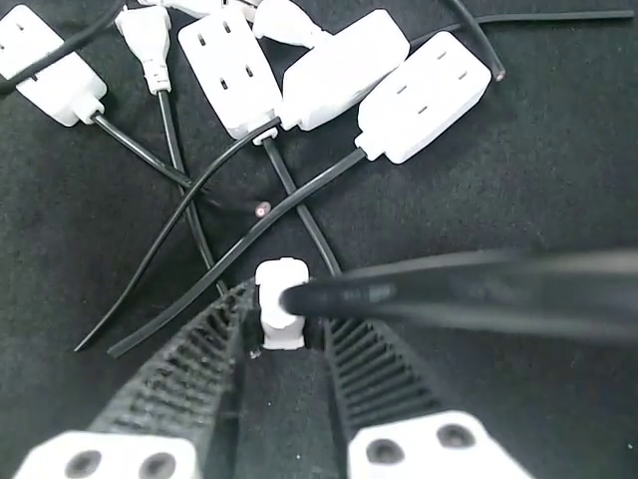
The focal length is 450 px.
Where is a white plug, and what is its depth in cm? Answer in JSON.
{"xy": [220, 45], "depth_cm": 19.2}
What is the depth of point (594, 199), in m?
0.182
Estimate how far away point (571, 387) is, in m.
0.171
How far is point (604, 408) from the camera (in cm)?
16.9
